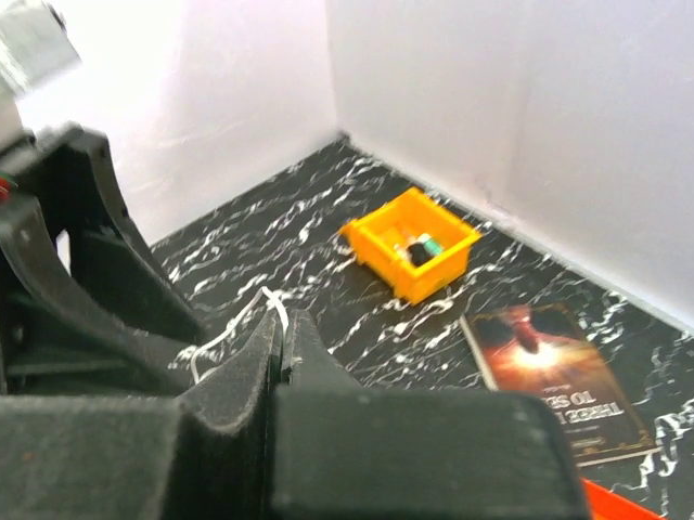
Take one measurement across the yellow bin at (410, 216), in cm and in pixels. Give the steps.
Physical span ≈ 13.5 cm
Edge pixels: (379, 275), (441, 207)
Span in the image = √((441 - 379)² + (275 - 207)²) = 92 px
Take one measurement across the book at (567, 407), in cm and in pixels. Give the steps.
Physical span ≈ 20.7 cm
Edge pixels: (506, 309), (601, 461)
Span in the image = √((601 - 506)² + (461 - 309)²) = 179 px
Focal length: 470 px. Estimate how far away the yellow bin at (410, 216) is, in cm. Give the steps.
Distance from the camera = focal length × physical span / span in the image = 470 × 13.5 / 92 = 69.0 cm
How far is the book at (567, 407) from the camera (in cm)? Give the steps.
Distance from the camera = focal length × physical span / span in the image = 470 × 20.7 / 179 = 54.4 cm
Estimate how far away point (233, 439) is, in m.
0.05
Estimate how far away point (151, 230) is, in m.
0.84
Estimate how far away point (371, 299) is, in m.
0.69
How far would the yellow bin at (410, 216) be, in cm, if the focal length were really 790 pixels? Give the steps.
Distance from the camera = focal length × physical span / span in the image = 790 × 13.5 / 92 = 115.9 cm
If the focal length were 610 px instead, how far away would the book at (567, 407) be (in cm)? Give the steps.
Distance from the camera = focal length × physical span / span in the image = 610 × 20.7 / 179 = 70.5 cm
